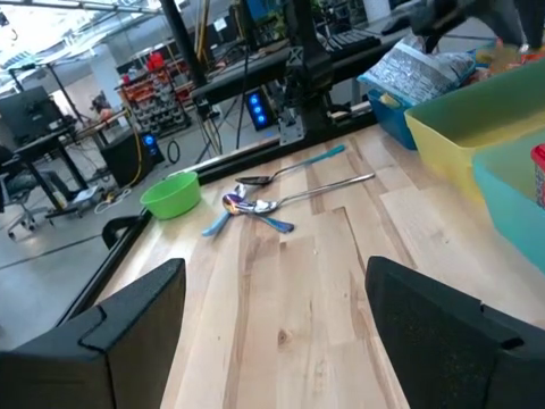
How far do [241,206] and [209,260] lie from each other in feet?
0.401

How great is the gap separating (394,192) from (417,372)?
414 millimetres

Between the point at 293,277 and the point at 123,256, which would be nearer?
the point at 293,277

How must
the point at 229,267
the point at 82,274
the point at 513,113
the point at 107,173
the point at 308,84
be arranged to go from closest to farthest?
1. the point at 229,267
2. the point at 513,113
3. the point at 308,84
4. the point at 82,274
5. the point at 107,173

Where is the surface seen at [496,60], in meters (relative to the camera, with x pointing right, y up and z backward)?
(0.341, 0.219, -0.589)

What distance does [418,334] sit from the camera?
3.26 inches

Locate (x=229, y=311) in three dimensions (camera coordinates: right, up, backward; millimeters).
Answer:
(-45, -112, -380)

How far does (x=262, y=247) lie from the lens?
1.549 feet

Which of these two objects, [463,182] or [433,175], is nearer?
[463,182]

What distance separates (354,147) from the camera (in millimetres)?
673

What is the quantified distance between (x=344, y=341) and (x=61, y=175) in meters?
4.693

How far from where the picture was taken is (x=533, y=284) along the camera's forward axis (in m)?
0.285

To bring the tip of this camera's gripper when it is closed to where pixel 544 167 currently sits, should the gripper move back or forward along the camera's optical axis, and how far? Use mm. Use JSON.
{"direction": "forward", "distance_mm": 164}

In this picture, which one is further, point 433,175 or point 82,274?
point 82,274

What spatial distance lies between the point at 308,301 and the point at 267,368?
7.8 cm

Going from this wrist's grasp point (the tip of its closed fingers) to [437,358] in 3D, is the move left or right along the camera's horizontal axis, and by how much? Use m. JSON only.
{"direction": "right", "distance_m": 0.032}

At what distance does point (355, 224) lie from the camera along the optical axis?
0.443 m

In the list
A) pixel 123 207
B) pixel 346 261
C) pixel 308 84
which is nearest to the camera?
pixel 346 261

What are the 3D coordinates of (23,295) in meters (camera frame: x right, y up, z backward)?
(-2.070, -0.760, -2.865)

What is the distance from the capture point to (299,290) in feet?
1.219

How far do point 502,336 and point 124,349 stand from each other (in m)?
0.065

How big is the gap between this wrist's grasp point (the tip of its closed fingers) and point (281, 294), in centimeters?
27.6

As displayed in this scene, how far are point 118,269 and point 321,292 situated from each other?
0.366 meters

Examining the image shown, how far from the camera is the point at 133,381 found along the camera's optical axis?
0.221 feet

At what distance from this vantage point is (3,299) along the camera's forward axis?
9.608 ft

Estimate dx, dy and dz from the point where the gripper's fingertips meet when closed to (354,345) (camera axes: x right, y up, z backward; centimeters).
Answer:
(6.2, -9.0, -18.0)

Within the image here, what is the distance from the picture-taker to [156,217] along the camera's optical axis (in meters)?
0.721
